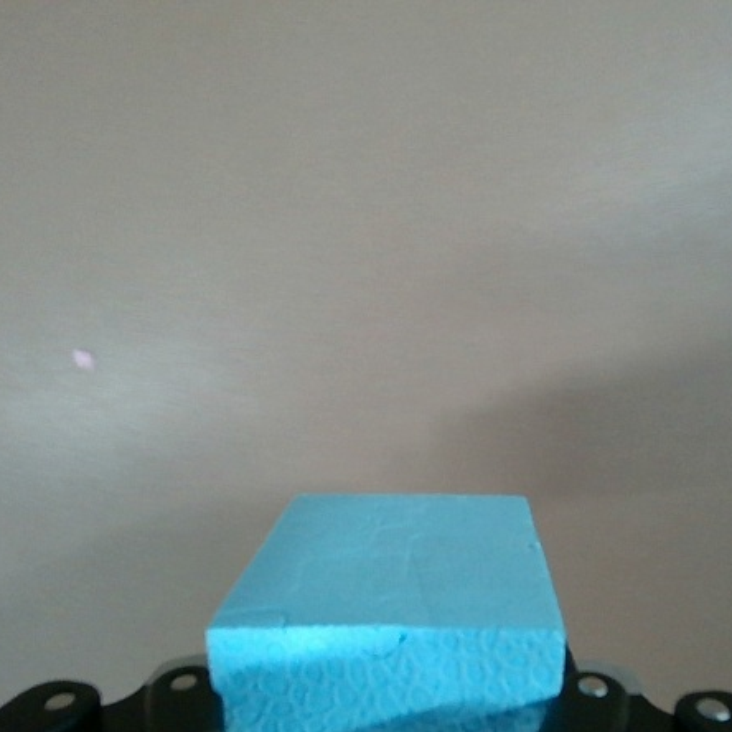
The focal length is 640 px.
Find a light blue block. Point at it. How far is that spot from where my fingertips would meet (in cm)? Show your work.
Where the fingertips would meet: at (405, 644), depth ≈ 16.4 cm
Light blue block: at (391, 619), depth ≈ 11.0 cm
Ahead = object depth − fingertip depth = 11.0 − 16.4 = -5.4 cm
Right of the fingertips ≈ 0.1 cm
Down from the fingertips ≈ -2.5 cm
Distance = √(ahead² + right² + down²) = √((-5.4)² + 0.1² + (-2.5)²) = 6.0 cm
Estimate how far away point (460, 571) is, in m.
0.13
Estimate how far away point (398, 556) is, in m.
0.13
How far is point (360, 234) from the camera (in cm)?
28.5
